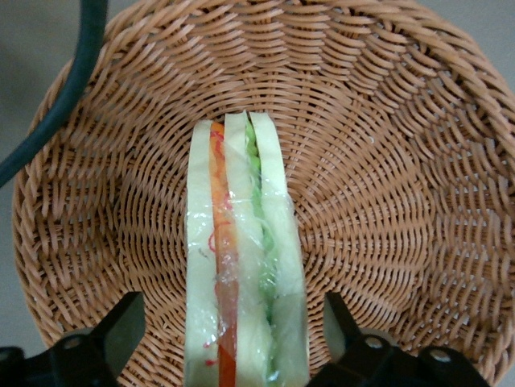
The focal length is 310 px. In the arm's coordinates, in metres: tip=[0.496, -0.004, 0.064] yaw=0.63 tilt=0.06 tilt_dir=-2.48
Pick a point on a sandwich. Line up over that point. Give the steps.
Sandwich: pixel (242, 275)
Spot straight below the gripper: (236, 297)
Error right in the picture ≈ 0.008 m
Error up in the picture ≈ 0.026 m
Picture right, in the arm's axes = (cos(yaw), sin(yaw)) = (cos(0.63), sin(0.63)) = (0.808, 0.589)
Picture up, in the arm's axes = (-sin(yaw), cos(yaw)) = (-0.589, 0.808)
Move = error right × picture right + error up × picture up = 0.008 × (0.808, 0.589) + 0.026 × (-0.589, 0.808) = (-0.009, 0.026) m
Target = tip + move = (0.496, -0.004) + (-0.009, 0.026) = (0.487, 0.022) m
Distance to move = √((-0.009)² + 0.026²) = 0.028 m
Already lined up (within 0.02 m)? 0.028 ≥ 0.02, so no
